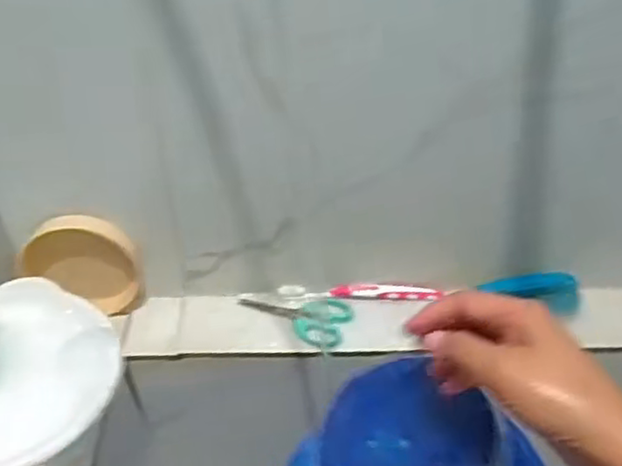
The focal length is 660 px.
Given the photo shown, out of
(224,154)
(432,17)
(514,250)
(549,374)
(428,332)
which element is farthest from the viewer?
(514,250)

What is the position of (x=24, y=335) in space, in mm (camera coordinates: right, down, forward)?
(-262, 93, 597)

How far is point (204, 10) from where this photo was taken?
562 mm

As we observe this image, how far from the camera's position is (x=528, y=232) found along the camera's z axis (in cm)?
70.0

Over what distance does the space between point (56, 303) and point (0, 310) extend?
5.2 centimetres

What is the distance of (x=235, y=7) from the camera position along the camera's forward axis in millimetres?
565

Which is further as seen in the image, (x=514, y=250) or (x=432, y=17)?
(x=514, y=250)

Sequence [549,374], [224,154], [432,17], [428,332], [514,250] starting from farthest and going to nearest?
[514,250] → [224,154] → [432,17] → [428,332] → [549,374]

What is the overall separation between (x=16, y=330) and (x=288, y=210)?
11.19 inches

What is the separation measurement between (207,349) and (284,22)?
0.335m

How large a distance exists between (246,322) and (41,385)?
225 millimetres

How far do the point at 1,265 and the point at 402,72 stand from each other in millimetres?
445

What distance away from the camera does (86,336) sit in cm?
59.6

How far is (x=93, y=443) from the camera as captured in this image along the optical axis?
607mm

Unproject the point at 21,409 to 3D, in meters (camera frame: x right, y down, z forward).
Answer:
(-0.238, 0.145, 0.538)

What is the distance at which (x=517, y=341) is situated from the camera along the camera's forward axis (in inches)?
13.71

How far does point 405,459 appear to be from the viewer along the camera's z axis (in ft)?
1.376

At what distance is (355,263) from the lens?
0.735 metres

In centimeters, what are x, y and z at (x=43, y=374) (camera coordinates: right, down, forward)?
(-23.1, 12.2, 56.6)

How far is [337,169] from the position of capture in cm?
65.7

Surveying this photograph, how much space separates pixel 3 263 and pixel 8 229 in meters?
0.037

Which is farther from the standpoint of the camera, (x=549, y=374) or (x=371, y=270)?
(x=371, y=270)

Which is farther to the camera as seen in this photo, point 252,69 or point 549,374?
point 252,69
